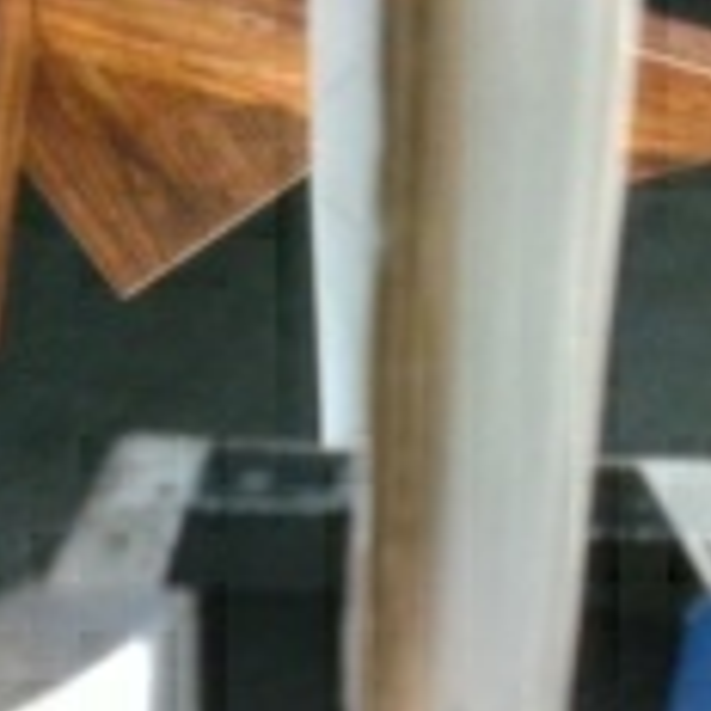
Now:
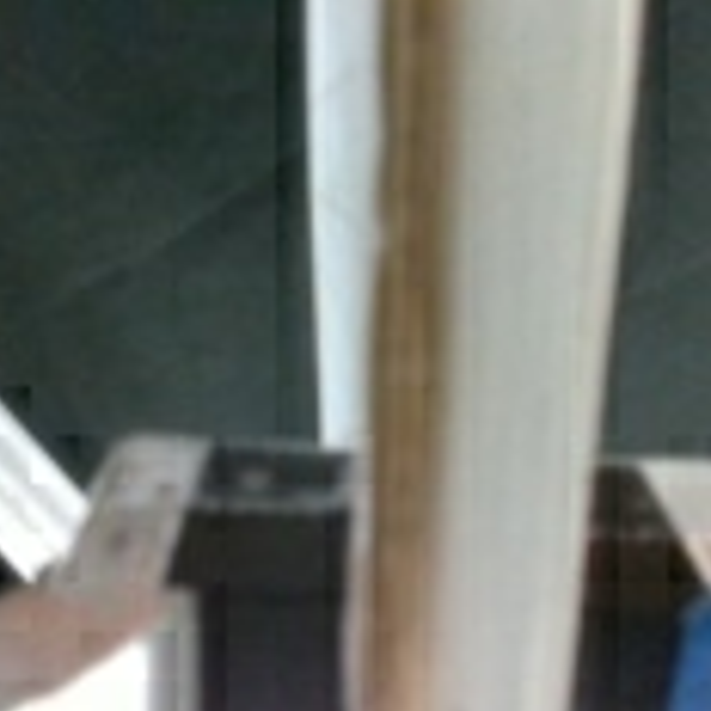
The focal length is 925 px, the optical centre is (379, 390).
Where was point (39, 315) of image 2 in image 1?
out of view
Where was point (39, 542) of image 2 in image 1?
out of view
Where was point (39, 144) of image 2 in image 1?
out of view
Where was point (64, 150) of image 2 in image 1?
out of view
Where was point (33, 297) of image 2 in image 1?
out of view
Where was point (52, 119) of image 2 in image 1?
out of view
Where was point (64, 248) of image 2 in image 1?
out of view
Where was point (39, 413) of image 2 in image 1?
out of view
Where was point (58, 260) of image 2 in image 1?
out of view
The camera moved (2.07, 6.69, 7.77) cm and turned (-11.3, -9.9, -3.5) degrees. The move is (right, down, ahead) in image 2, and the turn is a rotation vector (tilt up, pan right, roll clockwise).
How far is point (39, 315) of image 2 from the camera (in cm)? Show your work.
Match in image 1: out of view, so can't triangulate
Depth ≈ 70.3 cm
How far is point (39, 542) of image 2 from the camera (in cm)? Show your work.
Match in image 1: out of view, so can't triangulate
Depth ≈ 52.9 cm
